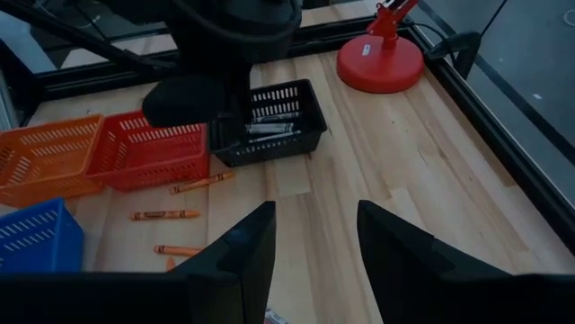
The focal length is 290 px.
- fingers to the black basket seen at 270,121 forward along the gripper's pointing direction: 13.9 inches.
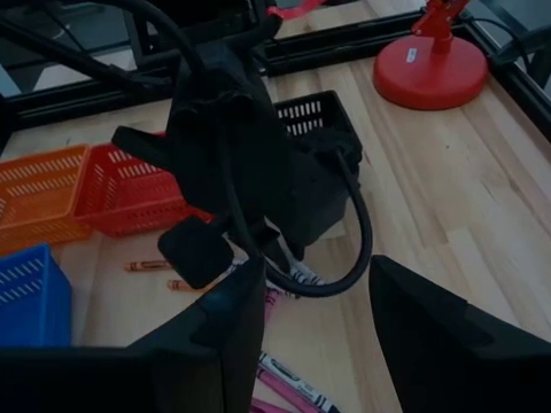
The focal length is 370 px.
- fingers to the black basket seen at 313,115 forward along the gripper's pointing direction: 15.3 inches.
